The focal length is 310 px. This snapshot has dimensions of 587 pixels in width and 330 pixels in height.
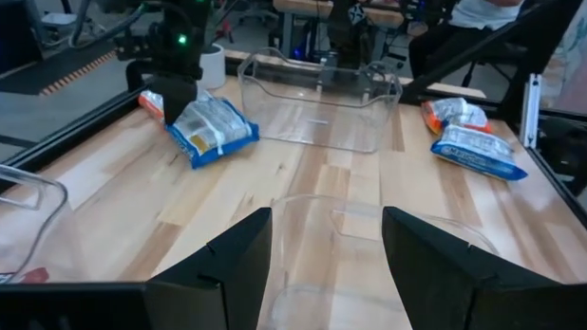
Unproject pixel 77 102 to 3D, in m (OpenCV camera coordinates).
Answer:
(-1.719, -0.495, 2.456)

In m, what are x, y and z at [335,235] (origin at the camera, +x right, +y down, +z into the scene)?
(0.051, 0.084, 0.366)

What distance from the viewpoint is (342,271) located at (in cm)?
32.5

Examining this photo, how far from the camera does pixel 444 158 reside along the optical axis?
1.682 ft

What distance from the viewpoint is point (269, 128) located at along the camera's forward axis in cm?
52.2

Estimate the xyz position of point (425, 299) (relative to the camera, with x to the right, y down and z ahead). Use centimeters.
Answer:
(3.3, 3.4, 7.6)

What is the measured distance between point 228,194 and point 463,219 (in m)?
0.313

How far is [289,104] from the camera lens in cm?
49.0

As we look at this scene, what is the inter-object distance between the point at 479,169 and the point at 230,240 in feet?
1.708

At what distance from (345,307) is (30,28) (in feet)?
12.943

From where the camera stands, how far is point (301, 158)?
491 mm

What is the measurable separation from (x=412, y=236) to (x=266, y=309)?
237 mm

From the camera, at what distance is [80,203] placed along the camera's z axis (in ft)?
1.199

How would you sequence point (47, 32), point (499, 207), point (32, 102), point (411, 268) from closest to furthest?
point (411, 268), point (499, 207), point (32, 102), point (47, 32)

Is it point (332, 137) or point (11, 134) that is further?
point (11, 134)

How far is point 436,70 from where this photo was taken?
669 mm

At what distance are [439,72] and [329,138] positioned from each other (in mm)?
338

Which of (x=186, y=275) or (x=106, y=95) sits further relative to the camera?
(x=106, y=95)

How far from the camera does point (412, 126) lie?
2.015 feet

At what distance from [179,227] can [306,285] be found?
0.522 ft

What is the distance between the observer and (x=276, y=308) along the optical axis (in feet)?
0.925

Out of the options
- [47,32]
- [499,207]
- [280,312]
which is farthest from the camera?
[47,32]

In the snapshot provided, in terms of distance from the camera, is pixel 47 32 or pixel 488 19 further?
pixel 47 32
